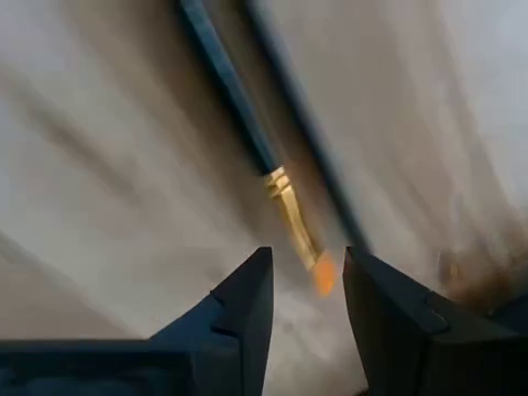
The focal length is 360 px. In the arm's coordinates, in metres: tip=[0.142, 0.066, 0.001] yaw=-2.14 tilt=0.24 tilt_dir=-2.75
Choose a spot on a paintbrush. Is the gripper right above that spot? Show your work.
Paintbrush: pixel (315, 257)
Where the gripper would land: (301, 229)
Gap right in the picture ~ 0.006 m
Gap up in the picture ~ -0.014 m
Picture right, in the arm's axes = (cos(yaw), sin(yaw)) = (cos(-2.14), sin(-2.14)) = (-0.539, -0.842)
Picture up, in the arm's axes = (-sin(yaw), cos(yaw)) = (0.842, -0.539)
Move = gap right * picture right + gap up * picture up = 0.006 * (-0.539, -0.842) + (-0.014) * (0.842, -0.539) = (-0.015, 0.002) m
Goal = tip + move = (0.142, 0.066) + (-0.015, 0.002) = (0.127, 0.068) m
Length of the move = sqrt((-0.015)**2 + 0.002**2) = 0.015 m
Lined up (within 0.02 m)? 0.015 < 0.02, so yes
